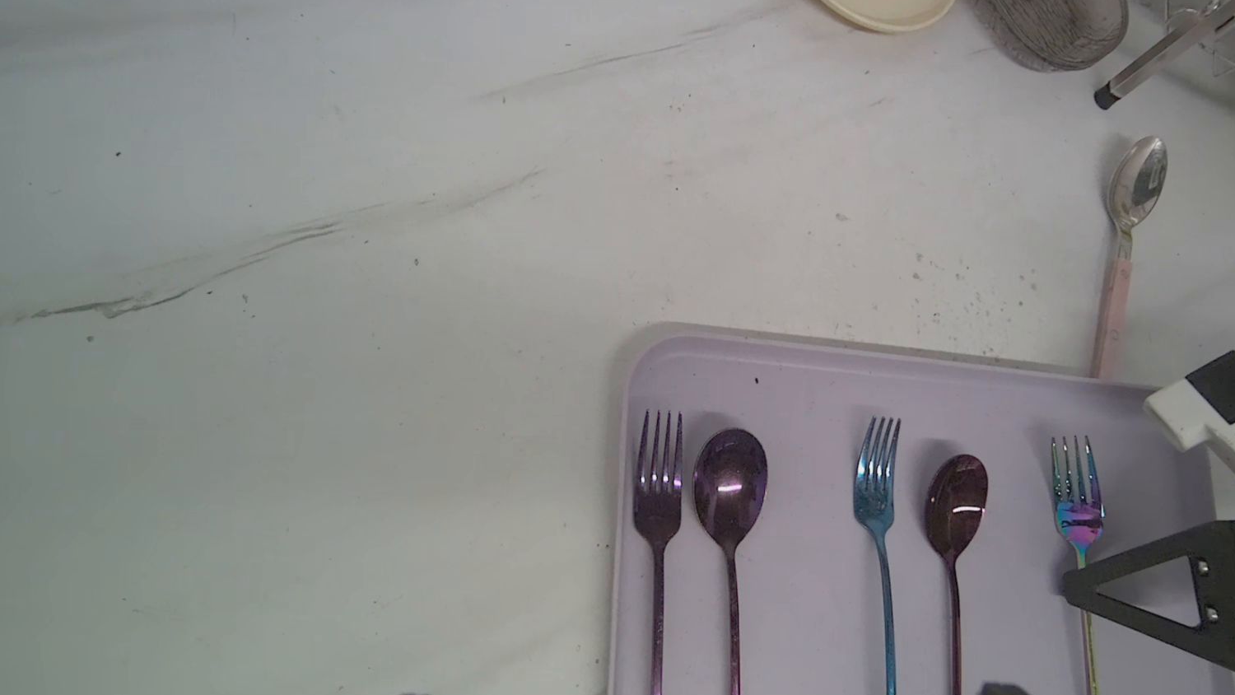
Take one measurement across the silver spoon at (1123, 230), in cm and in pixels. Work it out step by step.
True size ≈ 15.0 cm
Endpoints: (1097, 334), (1148, 136)
Size in the image = √((1148 − 1097)² + (334 − 136)²) = 204 px
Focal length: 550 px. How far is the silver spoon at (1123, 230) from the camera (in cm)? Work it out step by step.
Distance = focal length × true size / size in the image = 550 × 15.0 / 204 = 40.4 cm
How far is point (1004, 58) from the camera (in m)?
0.410
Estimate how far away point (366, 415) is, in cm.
25.0
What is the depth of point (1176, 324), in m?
0.404
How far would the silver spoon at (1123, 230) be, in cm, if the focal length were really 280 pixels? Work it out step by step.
Distance = focal length × true size / size in the image = 280 × 15.0 / 204 = 20.6 cm
